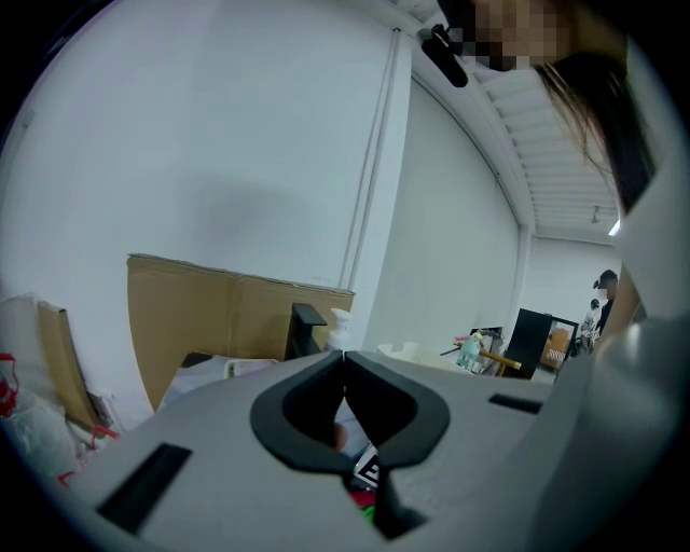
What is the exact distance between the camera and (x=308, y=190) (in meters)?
0.405

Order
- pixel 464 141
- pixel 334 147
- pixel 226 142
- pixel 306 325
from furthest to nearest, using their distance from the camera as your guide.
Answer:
pixel 464 141 → pixel 334 147 → pixel 226 142 → pixel 306 325

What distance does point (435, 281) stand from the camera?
1006 mm

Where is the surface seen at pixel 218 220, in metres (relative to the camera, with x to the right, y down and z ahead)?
(-0.297, -0.124, 0.317)

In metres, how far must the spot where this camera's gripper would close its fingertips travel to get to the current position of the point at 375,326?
0.759

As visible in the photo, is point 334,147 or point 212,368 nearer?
point 212,368

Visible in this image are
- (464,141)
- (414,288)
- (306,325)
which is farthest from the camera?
(464,141)

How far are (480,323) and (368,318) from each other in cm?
204.3

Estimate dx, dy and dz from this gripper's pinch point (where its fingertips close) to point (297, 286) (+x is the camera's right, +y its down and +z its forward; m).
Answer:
(-0.127, -0.020, 0.285)

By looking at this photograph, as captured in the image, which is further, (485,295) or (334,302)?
(485,295)

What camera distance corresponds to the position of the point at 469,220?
1.143 m

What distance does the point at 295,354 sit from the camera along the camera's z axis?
0.937 feet

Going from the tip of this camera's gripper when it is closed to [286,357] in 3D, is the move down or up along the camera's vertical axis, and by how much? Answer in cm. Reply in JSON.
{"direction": "down", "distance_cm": 13.8}

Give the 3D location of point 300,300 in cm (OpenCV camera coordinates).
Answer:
(-11.2, 7.0, 40.0)

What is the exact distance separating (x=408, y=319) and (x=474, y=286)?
1019 millimetres

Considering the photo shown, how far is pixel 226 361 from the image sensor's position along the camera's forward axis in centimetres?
29.9

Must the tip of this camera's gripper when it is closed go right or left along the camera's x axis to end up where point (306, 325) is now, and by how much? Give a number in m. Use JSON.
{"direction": "left", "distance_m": 0.070}

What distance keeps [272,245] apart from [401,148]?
0.556 meters

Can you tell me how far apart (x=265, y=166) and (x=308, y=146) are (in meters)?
0.138

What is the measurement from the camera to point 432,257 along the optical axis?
958mm

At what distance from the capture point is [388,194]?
48.8cm

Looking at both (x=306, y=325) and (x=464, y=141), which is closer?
(x=306, y=325)

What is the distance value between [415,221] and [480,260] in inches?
43.29

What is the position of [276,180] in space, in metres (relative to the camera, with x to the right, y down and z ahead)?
(-0.173, -0.236, 0.364)

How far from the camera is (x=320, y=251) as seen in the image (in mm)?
444

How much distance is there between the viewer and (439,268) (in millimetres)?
1009

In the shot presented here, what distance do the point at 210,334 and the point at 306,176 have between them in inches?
18.72
